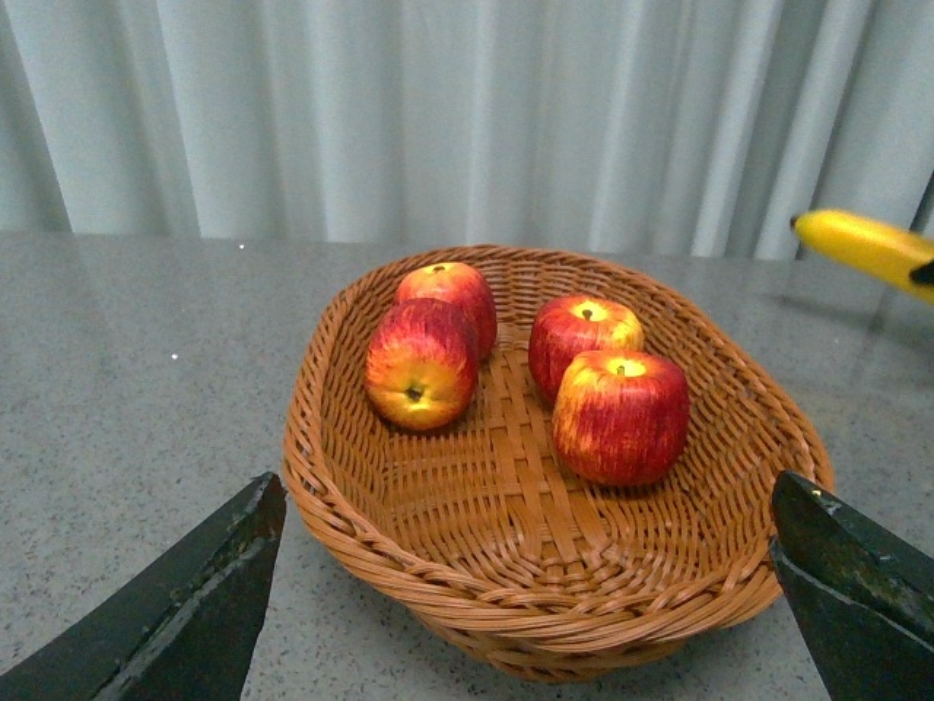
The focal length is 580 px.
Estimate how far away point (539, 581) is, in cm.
25.3
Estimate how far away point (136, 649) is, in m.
0.062
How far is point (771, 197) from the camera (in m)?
0.649
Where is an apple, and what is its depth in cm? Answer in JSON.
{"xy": [620, 415], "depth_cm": 26.9}
